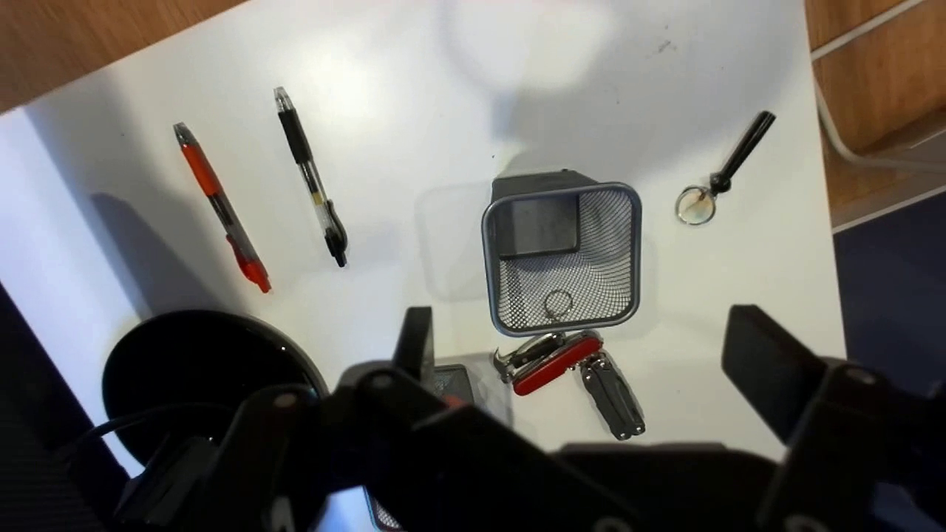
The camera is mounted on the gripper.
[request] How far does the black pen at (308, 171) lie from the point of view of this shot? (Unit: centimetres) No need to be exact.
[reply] 41 cm
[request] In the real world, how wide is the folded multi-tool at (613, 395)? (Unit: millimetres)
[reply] 36 mm
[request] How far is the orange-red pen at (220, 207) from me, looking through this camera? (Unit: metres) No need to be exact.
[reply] 0.42 m
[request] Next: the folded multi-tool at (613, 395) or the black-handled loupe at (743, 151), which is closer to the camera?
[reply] the black-handled loupe
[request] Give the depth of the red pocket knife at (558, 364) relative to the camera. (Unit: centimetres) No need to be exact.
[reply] 48 cm
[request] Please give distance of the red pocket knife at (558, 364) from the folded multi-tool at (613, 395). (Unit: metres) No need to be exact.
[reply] 0.06 m
